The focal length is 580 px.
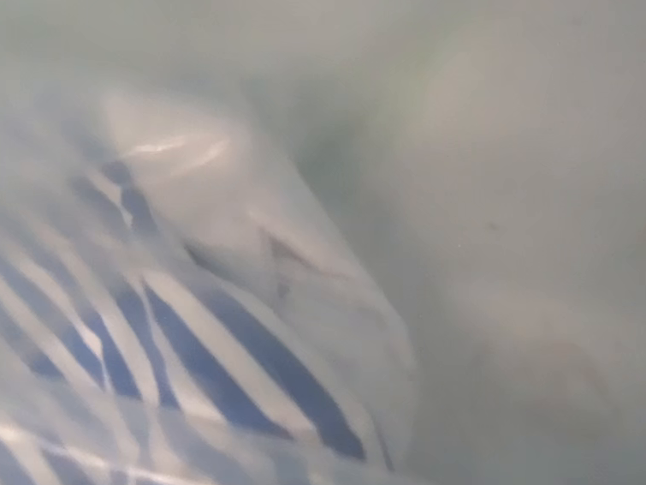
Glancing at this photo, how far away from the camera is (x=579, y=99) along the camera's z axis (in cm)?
13.7

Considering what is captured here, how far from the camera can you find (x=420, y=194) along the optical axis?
137 millimetres

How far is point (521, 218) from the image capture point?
0.430ft

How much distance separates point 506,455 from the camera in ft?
0.383

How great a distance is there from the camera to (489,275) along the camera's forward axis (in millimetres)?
128

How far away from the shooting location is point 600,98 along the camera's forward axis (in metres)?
0.136

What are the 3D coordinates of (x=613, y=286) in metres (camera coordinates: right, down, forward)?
(0.053, 0.009, 0.123)

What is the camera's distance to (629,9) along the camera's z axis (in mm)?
142

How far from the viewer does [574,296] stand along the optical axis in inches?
4.88

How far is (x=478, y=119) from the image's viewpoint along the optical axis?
0.462ft
